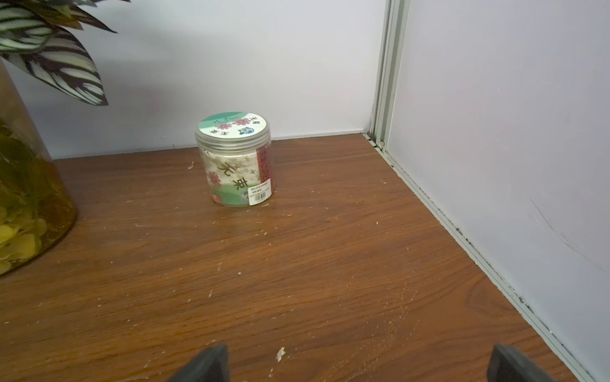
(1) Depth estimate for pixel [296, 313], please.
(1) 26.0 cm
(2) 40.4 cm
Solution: (1)
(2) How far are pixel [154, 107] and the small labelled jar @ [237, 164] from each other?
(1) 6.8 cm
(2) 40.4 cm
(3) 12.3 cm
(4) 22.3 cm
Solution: (4)
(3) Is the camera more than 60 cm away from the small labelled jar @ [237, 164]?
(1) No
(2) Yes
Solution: (1)
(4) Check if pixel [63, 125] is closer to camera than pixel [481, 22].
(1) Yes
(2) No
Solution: (2)
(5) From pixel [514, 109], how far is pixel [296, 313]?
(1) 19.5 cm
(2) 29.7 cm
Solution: (2)
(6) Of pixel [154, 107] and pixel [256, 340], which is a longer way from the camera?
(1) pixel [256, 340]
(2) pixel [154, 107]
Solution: (2)
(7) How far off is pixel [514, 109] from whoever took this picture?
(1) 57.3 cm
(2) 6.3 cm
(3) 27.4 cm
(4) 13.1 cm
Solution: (3)
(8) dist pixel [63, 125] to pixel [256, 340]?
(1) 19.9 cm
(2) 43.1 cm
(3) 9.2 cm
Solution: (2)
